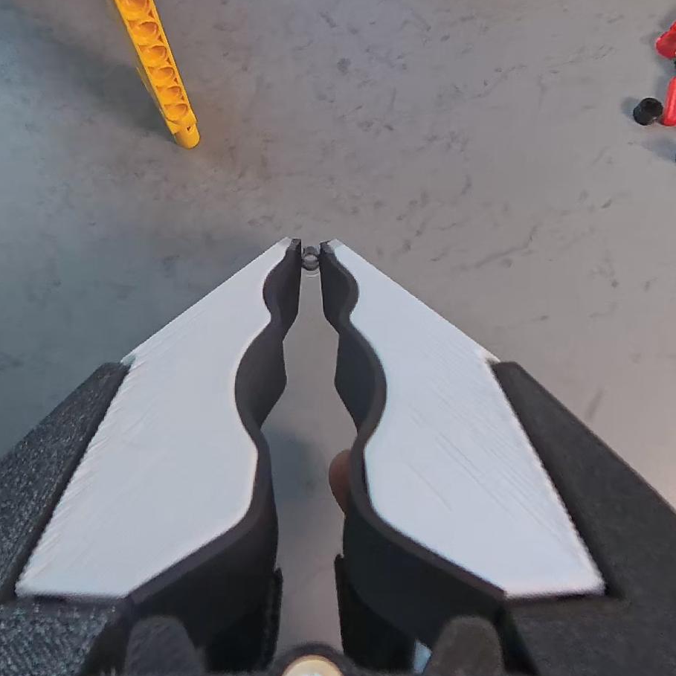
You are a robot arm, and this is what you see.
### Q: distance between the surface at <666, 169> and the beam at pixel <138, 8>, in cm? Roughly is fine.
16

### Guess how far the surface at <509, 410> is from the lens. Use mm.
88

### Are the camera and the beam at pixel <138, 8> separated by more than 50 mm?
yep

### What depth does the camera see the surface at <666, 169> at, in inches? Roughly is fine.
7

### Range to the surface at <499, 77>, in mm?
188

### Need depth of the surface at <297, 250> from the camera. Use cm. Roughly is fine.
13

